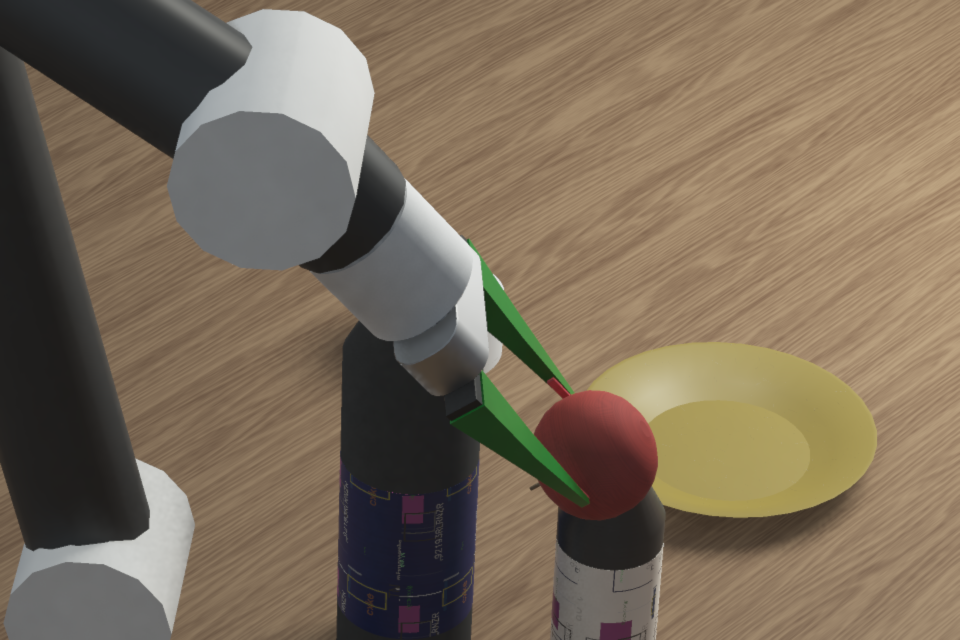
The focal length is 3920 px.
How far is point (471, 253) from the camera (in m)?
2.157
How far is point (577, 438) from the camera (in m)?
2.232
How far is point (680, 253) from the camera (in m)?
2.962
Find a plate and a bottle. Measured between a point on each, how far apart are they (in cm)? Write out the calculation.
Plate: pixel (745, 427), depth ≈ 277.0 cm
Bottle: pixel (402, 504), depth ≈ 244.1 cm
Offset in the image plane ≈ 23.9 cm
Depth offset = 277.0 - 244.1 = 32.9 cm
Straight-line distance = √(offset in the image plane² + depth offset²) = √(23.9² + 32.9²) = 40.7 cm
